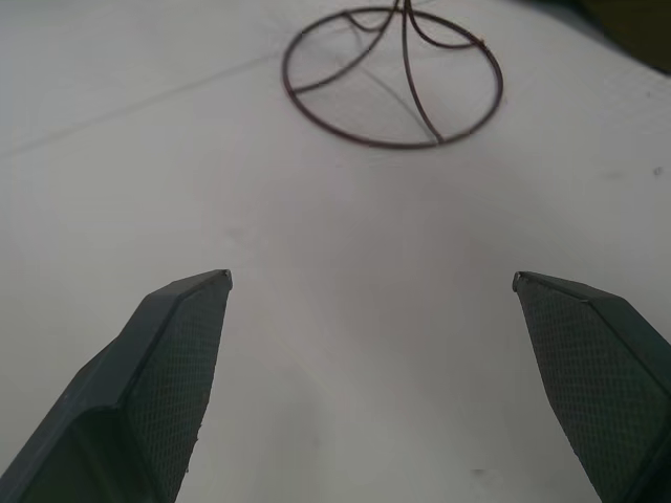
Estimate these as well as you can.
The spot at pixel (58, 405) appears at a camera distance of 5.8 centimeters.
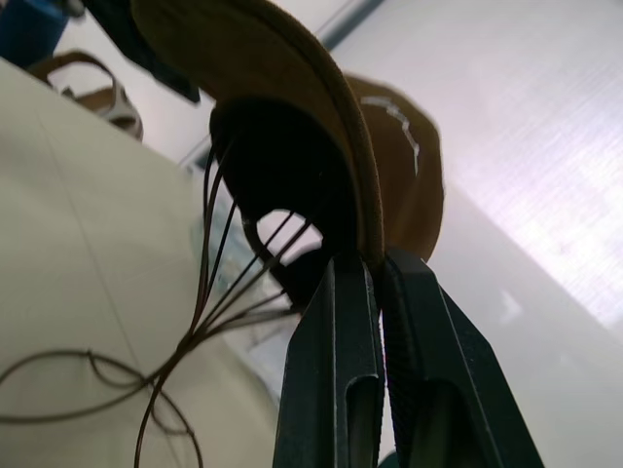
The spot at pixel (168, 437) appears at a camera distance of 32.2 centimeters.
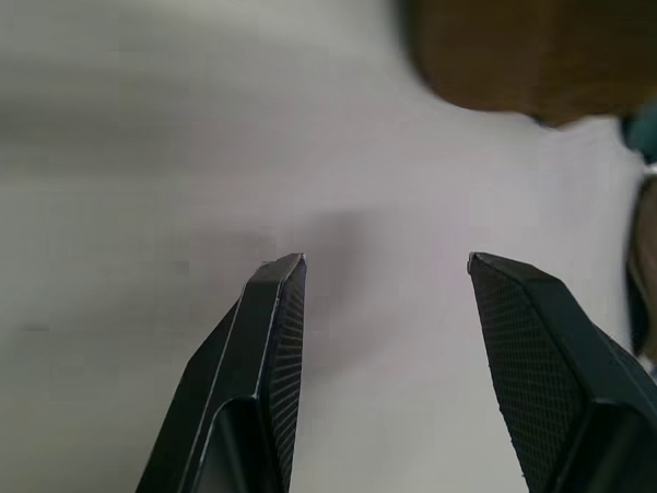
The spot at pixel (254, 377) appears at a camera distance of 6.1 centimeters.
